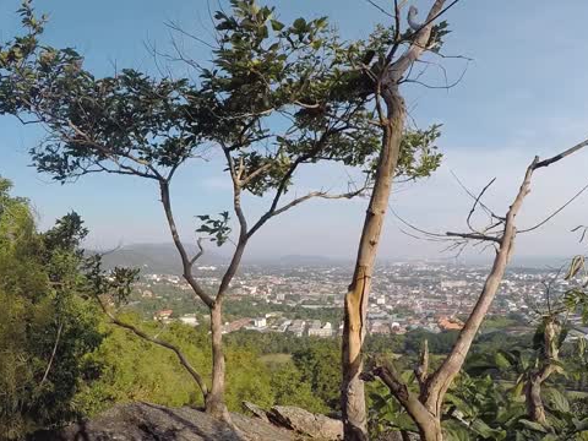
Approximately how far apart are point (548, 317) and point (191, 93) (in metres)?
3.57

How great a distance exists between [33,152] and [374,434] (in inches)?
166

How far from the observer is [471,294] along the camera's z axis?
7.41ft

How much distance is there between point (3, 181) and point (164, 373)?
23.2 ft

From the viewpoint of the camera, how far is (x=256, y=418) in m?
8.27

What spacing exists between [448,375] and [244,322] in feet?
136

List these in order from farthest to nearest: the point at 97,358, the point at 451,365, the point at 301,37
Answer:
the point at 97,358, the point at 301,37, the point at 451,365

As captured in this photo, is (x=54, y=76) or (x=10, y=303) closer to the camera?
(x=54, y=76)

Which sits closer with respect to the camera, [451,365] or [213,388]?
[451,365]

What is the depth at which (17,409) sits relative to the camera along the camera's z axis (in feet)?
23.6

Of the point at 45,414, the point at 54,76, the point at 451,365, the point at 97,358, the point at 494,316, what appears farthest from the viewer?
the point at 97,358

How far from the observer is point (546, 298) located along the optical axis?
6.62 ft

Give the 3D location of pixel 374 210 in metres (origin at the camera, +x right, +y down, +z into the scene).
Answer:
(0.37, -0.05, 2.56)

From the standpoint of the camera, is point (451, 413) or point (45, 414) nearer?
point (451, 413)

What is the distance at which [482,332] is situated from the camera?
252 centimetres

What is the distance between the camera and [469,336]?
2087mm

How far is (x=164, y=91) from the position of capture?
4.90 m

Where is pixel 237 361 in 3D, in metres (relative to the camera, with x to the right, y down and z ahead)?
(-1.92, 4.77, 18.77)

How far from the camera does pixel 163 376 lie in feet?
44.9

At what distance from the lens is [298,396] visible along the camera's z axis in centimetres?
1960

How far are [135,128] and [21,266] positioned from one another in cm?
300

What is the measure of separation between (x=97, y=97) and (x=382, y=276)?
132 inches

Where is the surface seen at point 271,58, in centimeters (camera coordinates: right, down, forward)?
(-14, -99, 338)
